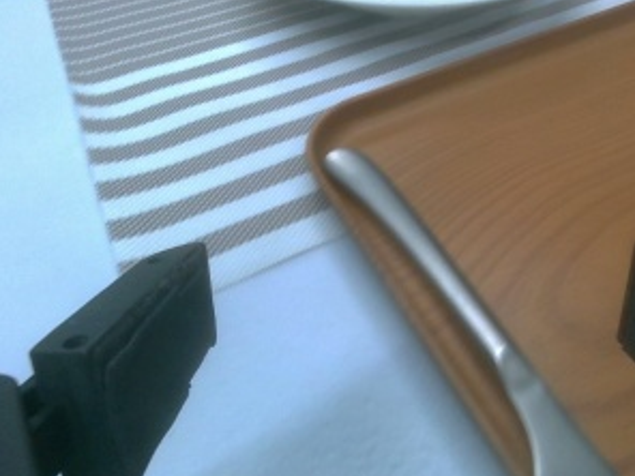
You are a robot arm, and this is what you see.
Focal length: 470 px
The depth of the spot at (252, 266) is 176 mm.
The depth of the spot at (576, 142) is 193 mm.
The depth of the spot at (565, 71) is 222 mm.
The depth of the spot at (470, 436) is 135 mm.
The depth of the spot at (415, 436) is 138 mm.
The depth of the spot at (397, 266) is 166 mm.
